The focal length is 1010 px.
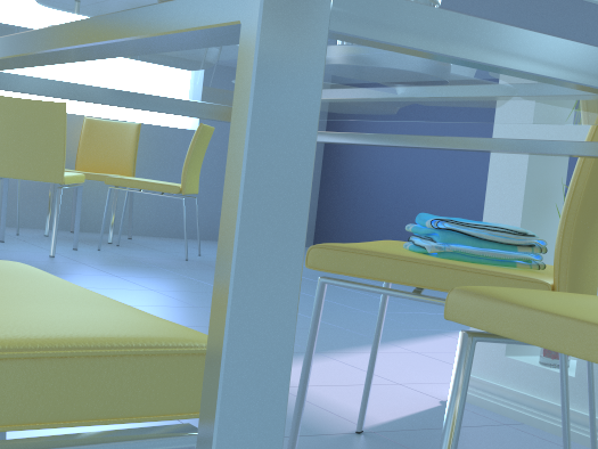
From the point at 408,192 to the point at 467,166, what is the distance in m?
0.56

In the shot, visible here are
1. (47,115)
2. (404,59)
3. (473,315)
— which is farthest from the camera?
(47,115)

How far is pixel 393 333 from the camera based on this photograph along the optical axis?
3.36 meters

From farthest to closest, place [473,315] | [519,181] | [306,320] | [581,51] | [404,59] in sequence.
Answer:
[306,320], [519,181], [473,315], [404,59], [581,51]

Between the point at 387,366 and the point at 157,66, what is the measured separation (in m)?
1.81

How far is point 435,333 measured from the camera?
3.47 metres

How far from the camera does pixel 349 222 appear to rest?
6.78 meters

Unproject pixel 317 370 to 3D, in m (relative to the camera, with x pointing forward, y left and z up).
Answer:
(2.56, -0.05, -0.37)

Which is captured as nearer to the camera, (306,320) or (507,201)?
(507,201)

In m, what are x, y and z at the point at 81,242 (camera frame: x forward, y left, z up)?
(5.57, 1.18, -0.10)

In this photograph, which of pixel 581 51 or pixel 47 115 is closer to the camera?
pixel 581 51

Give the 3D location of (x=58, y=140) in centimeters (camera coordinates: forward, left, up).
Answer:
(463, 108, 38)

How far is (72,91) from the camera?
1438 millimetres

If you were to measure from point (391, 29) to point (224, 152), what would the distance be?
20.5ft

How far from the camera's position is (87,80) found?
1.37 meters

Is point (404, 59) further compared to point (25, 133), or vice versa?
point (25, 133)

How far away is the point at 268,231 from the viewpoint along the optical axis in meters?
0.39

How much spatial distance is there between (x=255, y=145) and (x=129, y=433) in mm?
249

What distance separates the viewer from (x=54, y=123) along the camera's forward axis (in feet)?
15.1

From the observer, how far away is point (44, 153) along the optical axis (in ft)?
15.2

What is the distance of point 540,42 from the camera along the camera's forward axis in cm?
57

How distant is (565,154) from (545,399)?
1188 millimetres

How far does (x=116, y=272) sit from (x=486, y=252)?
9.46 feet
